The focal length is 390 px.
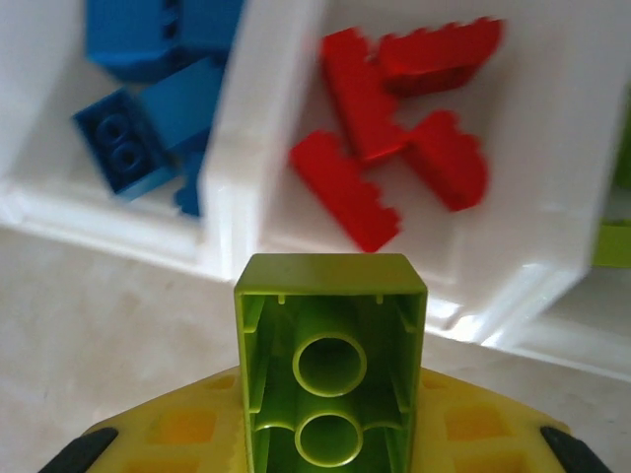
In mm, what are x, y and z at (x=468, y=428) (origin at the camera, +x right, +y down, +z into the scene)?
(25, 31, 64)

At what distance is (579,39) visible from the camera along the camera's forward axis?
0.14m

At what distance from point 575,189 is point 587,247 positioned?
0.02 meters

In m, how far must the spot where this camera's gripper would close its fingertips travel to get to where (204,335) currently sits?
0.14

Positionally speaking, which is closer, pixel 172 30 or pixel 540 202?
pixel 540 202

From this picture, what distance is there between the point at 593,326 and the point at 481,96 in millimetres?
132

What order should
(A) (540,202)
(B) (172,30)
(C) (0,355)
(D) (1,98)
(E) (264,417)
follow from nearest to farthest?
(E) (264,417), (A) (540,202), (D) (1,98), (B) (172,30), (C) (0,355)

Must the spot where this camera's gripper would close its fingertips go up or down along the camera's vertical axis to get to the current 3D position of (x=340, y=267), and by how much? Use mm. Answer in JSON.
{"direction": "up", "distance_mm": 30}

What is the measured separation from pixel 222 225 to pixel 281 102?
0.05 m

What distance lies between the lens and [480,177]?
186 millimetres

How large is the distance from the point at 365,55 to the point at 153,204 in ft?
0.45

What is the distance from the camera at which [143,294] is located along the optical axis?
0.717ft

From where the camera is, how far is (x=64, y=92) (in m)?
0.20

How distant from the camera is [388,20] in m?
0.22

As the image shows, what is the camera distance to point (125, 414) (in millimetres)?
68

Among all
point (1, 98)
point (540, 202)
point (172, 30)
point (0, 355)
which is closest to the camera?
point (540, 202)

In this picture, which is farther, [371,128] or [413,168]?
[413,168]

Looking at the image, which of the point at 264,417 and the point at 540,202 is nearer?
the point at 264,417

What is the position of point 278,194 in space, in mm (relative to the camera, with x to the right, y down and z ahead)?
(-19, -24, 201)

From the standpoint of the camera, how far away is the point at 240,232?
158 millimetres

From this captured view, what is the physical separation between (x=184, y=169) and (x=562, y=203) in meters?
0.16

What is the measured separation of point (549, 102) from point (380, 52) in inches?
3.17

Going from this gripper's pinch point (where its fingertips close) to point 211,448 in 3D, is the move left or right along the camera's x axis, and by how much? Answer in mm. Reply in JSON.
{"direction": "left", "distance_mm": 16}

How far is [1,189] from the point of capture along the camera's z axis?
17.3 centimetres

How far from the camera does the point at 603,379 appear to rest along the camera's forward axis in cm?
21.4

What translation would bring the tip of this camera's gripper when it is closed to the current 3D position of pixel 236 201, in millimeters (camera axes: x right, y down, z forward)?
(-30, -50, 52)

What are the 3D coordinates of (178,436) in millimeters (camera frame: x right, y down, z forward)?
(-22, 32, 63)
